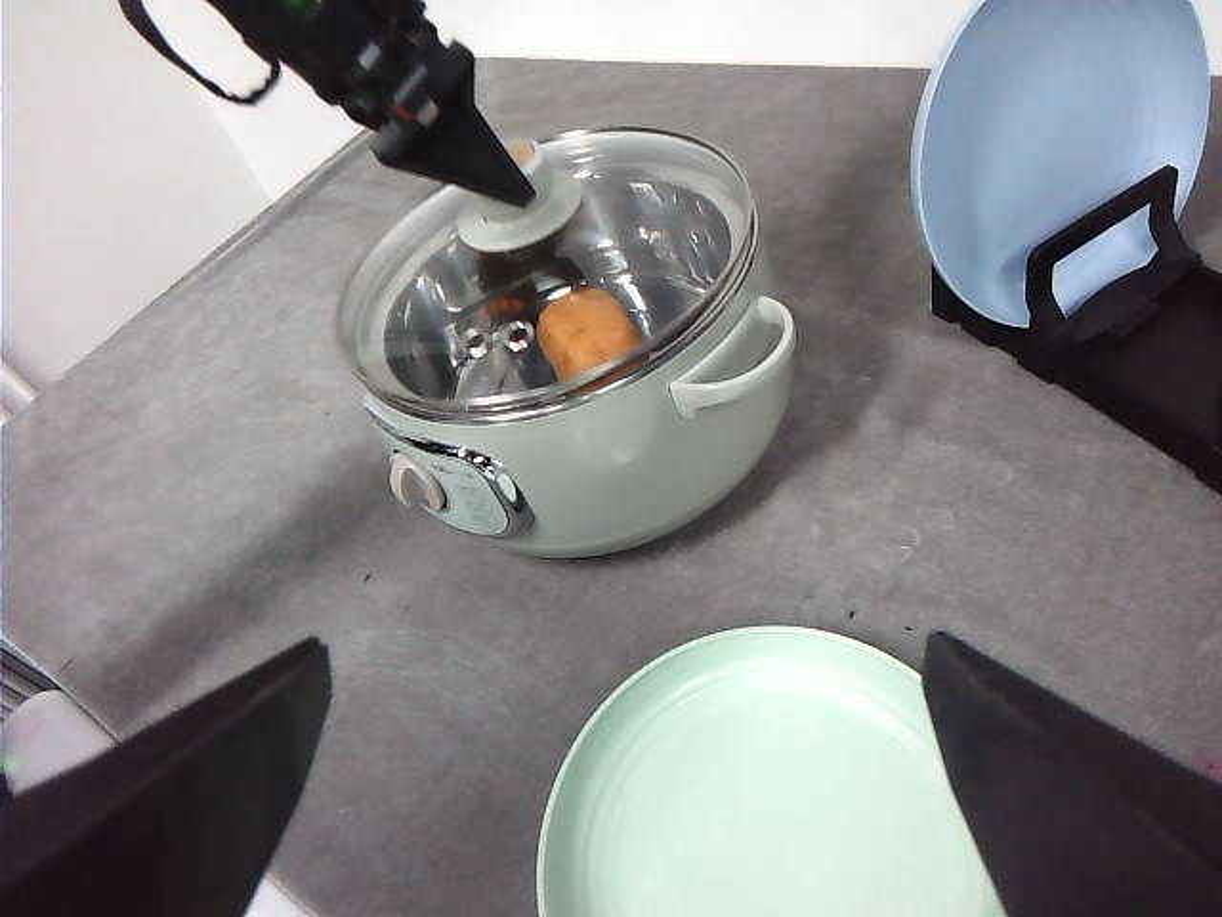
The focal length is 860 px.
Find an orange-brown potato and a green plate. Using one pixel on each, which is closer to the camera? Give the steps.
Orange-brown potato: at (587, 329), depth ≈ 49.3 cm
Green plate: at (757, 774), depth ≈ 39.5 cm
Depths: 39.5 < 49.3
Closer to the camera: green plate
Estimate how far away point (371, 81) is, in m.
0.382
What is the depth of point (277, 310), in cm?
79.3
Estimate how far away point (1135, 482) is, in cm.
45.1
